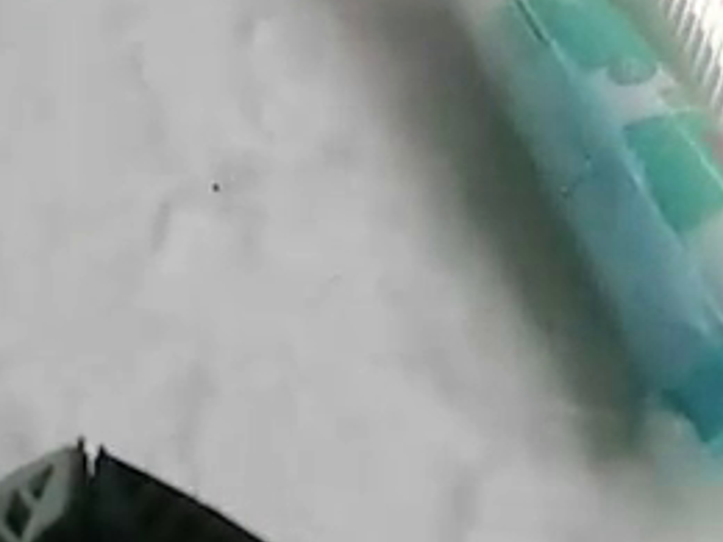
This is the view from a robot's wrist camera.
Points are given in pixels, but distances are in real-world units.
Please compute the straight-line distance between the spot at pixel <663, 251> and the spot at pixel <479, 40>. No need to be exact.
0.05 m
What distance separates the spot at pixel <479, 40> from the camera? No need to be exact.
0.21 m
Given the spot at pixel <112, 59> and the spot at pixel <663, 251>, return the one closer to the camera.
The spot at pixel <663, 251>
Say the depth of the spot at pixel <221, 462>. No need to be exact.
0.18 m
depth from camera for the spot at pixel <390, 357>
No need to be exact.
0.19 m
